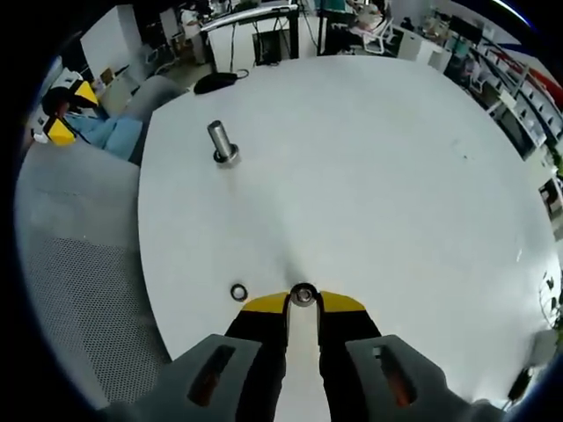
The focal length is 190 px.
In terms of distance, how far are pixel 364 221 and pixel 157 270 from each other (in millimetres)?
261

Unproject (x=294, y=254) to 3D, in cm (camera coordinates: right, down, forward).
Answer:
(0.0, 4.5, 18.8)

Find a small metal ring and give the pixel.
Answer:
(303, 294)

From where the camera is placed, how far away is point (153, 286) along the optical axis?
0.17m

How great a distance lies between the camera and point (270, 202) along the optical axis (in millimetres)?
213

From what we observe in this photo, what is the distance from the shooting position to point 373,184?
0.22 metres

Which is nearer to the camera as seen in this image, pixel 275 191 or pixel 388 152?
pixel 275 191

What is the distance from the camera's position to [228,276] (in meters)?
0.18

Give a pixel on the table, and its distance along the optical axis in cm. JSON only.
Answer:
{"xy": [369, 158], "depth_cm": 23.9}

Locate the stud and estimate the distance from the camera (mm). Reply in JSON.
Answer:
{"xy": [220, 142], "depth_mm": 201}

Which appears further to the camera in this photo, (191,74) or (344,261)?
(191,74)

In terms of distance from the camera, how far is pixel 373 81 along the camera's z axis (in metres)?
0.35

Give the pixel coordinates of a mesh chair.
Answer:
(79, 264)

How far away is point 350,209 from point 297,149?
0.358ft

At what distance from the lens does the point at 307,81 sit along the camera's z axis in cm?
33.7

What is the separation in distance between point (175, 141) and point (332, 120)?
280mm

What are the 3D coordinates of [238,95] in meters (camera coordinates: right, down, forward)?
(-0.116, -0.241, 0.320)

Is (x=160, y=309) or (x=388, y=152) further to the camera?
(x=388, y=152)

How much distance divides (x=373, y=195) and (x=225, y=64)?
6.779 ft

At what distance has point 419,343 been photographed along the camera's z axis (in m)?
0.14

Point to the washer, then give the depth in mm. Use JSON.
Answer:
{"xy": [238, 292], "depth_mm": 172}

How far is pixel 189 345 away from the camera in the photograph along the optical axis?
0.14 meters
